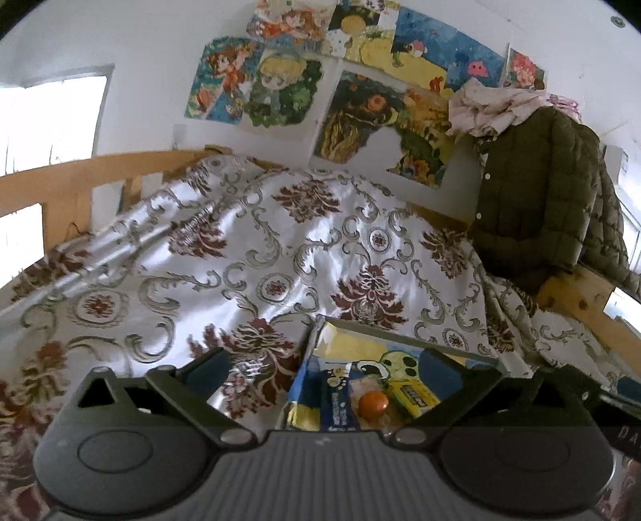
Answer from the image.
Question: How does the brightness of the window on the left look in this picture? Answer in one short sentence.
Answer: The window is overexposed and looks almost pure white.

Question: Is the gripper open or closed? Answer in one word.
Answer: Open

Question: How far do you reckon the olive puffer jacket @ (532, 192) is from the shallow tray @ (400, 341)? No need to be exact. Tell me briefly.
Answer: Looks like 66 cm.

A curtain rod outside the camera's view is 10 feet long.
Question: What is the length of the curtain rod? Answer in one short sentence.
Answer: The curtain rod is 10 feet long.

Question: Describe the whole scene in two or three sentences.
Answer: A gripper with two dark jaws faces a colourful open box holding a few small items, including an orange round object and a yellow packet. Behind it is a shiny, pale bedspread with a brown floral pattern, and a dark quilted jacket hangs over a wooden rail. Colourful pictures are stuck to the white wall above.

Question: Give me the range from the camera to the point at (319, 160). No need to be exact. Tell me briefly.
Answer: The camera is 109 cm from the point at (319, 160).

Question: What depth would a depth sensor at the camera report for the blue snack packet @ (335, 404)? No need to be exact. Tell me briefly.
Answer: Around 31 cm.

